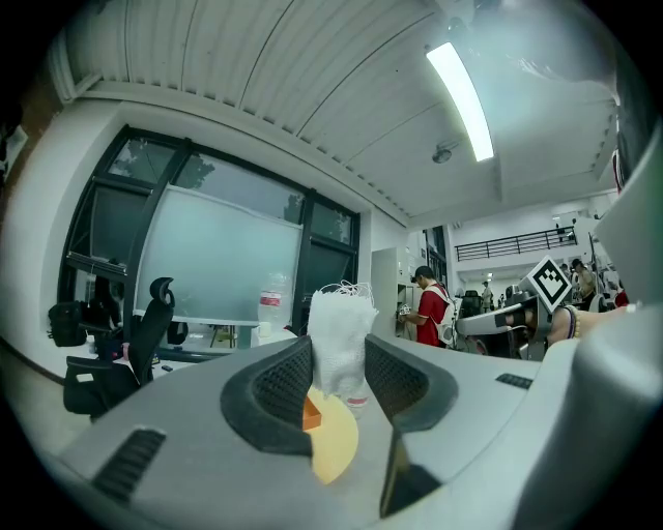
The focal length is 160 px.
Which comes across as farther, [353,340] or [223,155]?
[223,155]

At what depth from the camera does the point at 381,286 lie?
6.604ft

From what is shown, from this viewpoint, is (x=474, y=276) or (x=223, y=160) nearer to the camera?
(x=223, y=160)

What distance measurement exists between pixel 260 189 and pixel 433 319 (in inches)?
89.46

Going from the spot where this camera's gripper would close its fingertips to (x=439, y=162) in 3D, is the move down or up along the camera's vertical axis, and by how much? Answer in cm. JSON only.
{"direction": "up", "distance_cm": 106.8}

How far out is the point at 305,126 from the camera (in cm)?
140.1

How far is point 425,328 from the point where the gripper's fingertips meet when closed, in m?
1.470

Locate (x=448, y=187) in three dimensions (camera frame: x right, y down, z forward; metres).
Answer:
(1.828, -1.207, 2.032)

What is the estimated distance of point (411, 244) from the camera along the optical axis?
331.4 centimetres

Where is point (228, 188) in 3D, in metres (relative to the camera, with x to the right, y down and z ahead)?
(-1.154, -0.821, 1.442)

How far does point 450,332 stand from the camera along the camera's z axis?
1092mm

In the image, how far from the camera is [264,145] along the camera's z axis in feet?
4.494

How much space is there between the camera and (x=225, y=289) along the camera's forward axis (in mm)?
1350

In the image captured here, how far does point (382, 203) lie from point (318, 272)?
1652 millimetres

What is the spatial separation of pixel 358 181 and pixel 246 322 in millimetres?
2371

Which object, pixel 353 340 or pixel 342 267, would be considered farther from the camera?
pixel 342 267

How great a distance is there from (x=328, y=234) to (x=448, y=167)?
1953 mm

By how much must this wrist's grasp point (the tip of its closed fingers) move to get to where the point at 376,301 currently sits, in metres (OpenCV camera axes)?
(0.566, 0.460, 1.902)

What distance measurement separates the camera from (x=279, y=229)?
1.790 meters

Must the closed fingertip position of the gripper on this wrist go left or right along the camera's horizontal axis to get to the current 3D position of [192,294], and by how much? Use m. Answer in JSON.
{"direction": "left", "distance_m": 1.307}

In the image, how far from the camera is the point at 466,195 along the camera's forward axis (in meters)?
2.055

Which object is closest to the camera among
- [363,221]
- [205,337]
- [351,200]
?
[205,337]

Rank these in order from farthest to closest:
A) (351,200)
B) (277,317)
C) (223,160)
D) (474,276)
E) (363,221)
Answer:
1. (474,276)
2. (363,221)
3. (351,200)
4. (223,160)
5. (277,317)

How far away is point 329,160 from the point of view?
6.078ft

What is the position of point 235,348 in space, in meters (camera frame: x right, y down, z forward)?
(-1.045, 0.912, 1.398)

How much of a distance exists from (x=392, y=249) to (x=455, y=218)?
1.654 meters

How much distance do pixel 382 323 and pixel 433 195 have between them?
225.8cm
